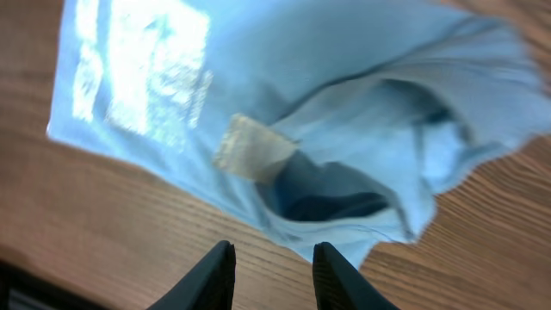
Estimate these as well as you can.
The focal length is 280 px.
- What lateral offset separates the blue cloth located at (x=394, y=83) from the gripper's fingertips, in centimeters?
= right: 7.1
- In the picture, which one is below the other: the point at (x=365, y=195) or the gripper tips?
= the gripper tips
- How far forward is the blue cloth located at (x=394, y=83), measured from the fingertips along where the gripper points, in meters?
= 0.094
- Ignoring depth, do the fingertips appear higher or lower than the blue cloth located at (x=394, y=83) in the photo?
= lower
